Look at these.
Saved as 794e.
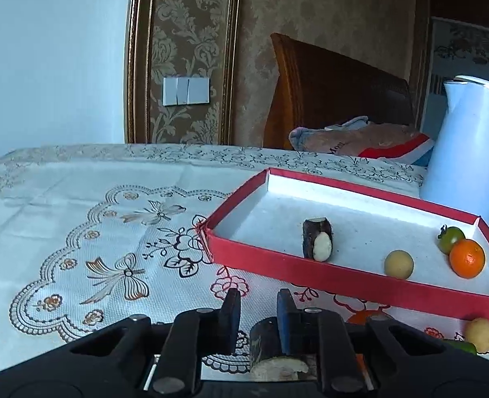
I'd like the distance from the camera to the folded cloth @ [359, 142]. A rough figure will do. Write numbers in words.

One thousand one hundred ninety-nine millimetres

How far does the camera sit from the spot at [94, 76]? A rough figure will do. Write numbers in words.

Seven hundred fifty-five millimetres

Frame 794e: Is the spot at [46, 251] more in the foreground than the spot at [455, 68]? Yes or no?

Yes

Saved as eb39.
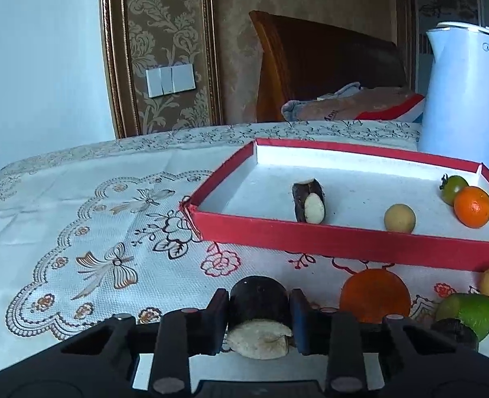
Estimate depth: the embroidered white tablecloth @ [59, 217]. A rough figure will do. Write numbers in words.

Three hundred twenty-four millimetres

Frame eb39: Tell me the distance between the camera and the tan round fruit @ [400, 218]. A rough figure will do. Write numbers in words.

Two hundred thirty-two millimetres

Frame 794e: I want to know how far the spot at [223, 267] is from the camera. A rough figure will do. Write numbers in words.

Two hundred sixty-seven millimetres

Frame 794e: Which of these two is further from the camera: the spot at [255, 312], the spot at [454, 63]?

The spot at [454, 63]

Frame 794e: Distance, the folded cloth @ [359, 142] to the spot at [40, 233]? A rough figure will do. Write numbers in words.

One thousand one hundred eighty-eight millimetres

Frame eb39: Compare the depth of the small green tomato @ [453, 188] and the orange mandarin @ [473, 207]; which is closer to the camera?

The orange mandarin

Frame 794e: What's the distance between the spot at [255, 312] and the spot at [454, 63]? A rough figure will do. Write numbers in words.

Three thousand eight hundred forty-three millimetres

